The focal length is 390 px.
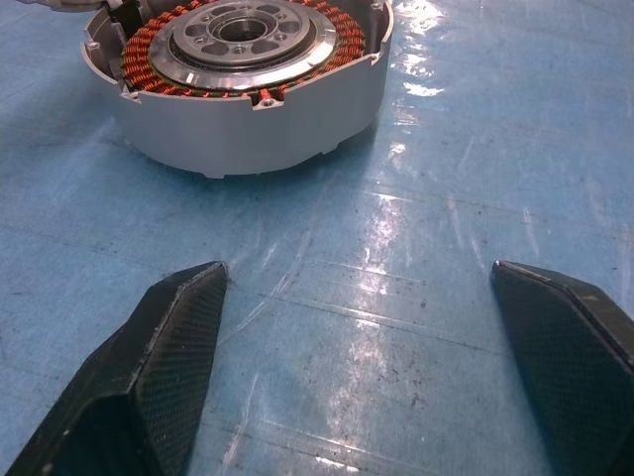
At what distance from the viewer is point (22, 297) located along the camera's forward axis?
0.336ft

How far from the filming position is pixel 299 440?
0.271 ft

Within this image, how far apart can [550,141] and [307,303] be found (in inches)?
4.23

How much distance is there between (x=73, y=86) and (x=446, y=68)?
157 millimetres

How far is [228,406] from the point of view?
86mm

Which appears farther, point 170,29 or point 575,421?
point 170,29

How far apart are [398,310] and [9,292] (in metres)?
0.104

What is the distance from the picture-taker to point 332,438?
83 millimetres

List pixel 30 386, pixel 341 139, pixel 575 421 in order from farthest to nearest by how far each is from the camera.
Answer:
pixel 341 139, pixel 30 386, pixel 575 421

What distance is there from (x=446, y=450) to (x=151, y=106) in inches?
4.15

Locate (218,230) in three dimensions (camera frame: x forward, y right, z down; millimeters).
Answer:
(115, -29, -3)

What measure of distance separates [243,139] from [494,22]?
16.3 cm

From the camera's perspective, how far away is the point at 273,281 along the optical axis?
4.14 inches

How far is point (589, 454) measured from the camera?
0.065 metres

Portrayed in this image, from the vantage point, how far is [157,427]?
2.48 inches

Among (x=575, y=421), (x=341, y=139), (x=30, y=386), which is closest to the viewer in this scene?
(x=575, y=421)

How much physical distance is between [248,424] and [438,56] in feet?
0.546

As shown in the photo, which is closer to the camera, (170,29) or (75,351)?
(75,351)

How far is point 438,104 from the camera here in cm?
15.2

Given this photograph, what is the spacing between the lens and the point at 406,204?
0.121 m

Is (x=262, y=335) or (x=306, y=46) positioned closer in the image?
(x=262, y=335)

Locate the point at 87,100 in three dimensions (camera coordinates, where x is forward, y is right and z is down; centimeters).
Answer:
(15.3, -9.2, -5.6)

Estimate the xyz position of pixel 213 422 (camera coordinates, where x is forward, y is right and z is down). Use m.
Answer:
(0.084, -0.023, 0.040)
